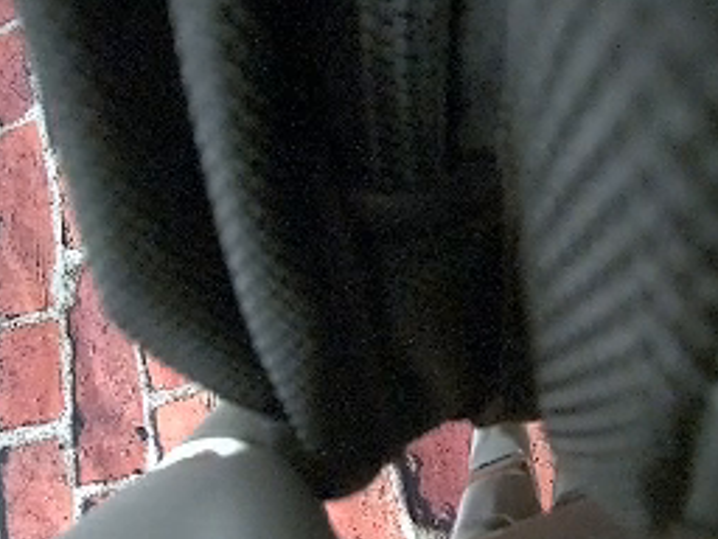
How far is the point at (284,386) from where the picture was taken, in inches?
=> Roughly 2.8 in
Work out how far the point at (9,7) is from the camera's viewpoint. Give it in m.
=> Roughly 0.742 m
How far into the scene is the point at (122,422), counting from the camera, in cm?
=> Roughly 58.4 cm
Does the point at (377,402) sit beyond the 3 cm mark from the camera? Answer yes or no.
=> Yes
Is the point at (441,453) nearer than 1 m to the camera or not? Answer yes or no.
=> Yes
